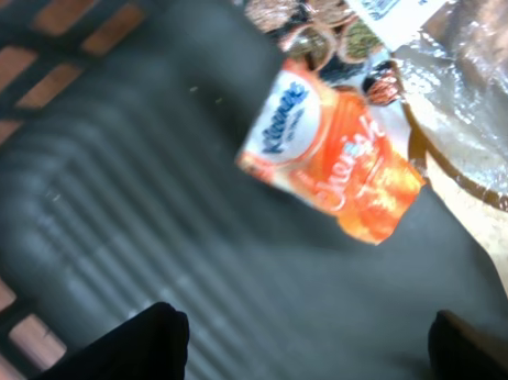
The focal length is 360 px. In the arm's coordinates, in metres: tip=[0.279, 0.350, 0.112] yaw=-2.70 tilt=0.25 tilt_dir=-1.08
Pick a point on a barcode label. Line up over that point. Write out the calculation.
Barcode label: at (394, 17)
Going straight down, the gripper lands at: (306, 229)
Offset right in the picture ~ 0.030 m
Offset up in the picture ~ 0.089 m
Picture right, in the arm's axes = (cos(yaw), sin(yaw)) = (cos(-2.70), sin(-2.70)) = (-0.904, -0.427)
Picture up, in the arm's axes = (-sin(yaw), cos(yaw)) = (0.427, -0.904)
Move = offset right * picture right + offset up * picture up = 0.030 * (-0.904, -0.427) + 0.089 * (0.427, -0.904) = (0.011, -0.093) m
Target = tip + move = (0.279, 0.350) + (0.011, -0.093) = (0.290, 0.257) m
Length of the move = sqrt(0.011**2 + (-0.093)**2) = 0.094 m
Lined up before moving (within 0.02 m)? 0.094 >= 0.02, so no
